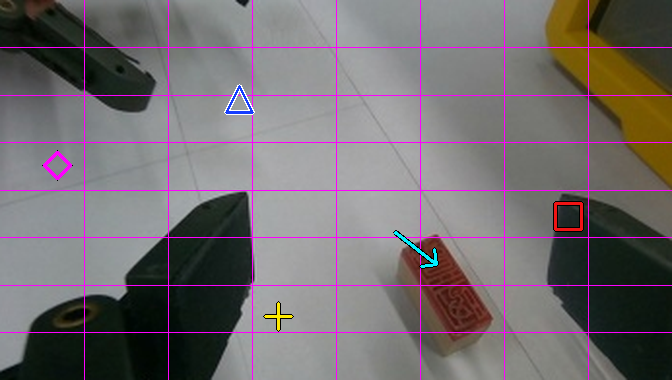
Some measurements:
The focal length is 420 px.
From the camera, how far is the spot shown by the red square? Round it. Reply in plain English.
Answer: 9 centimeters from the camera.
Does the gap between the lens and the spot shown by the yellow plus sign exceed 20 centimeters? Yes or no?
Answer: No.
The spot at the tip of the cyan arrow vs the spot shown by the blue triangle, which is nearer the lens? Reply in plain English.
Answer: The closer one is the spot at the tip of the cyan arrow.
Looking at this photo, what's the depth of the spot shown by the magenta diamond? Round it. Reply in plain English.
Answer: The spot shown by the magenta diamond sits about 20 centimeters away.
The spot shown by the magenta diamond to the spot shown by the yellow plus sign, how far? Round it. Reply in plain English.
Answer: Roughly 13 centimeters.
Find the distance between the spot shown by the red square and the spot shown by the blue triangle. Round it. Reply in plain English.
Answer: 18 centimeters
